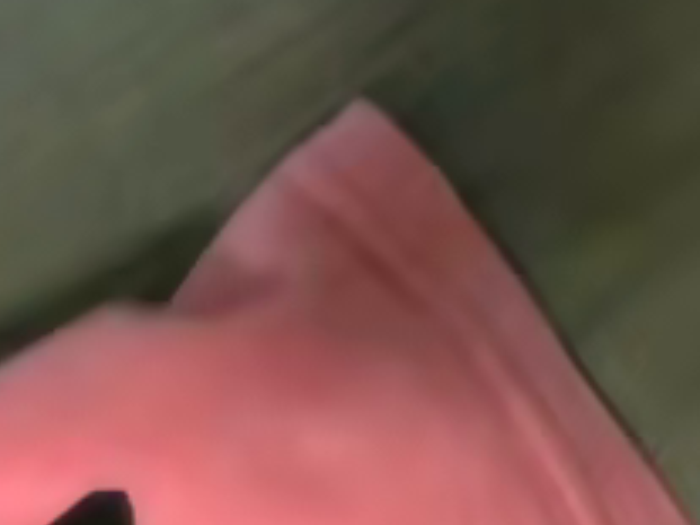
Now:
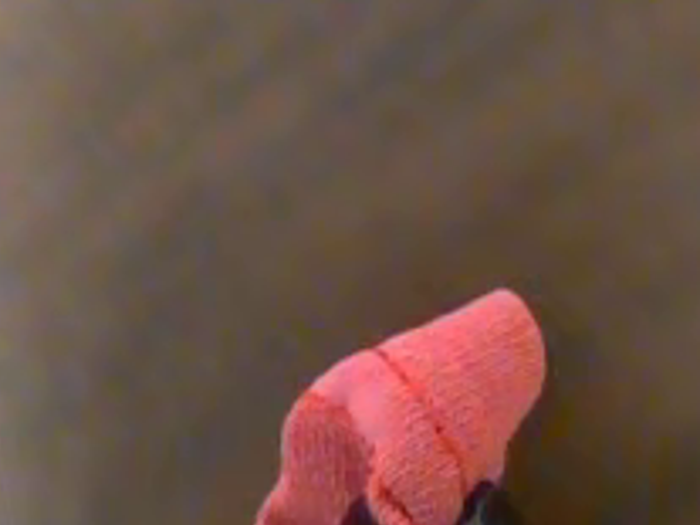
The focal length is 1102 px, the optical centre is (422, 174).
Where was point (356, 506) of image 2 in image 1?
on the gripper
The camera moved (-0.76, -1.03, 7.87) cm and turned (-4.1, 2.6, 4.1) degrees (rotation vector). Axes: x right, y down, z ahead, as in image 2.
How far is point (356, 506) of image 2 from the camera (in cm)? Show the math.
In image 1: it moves with the camera, so can't triangulate
Depth by eye ~ 9.0 cm
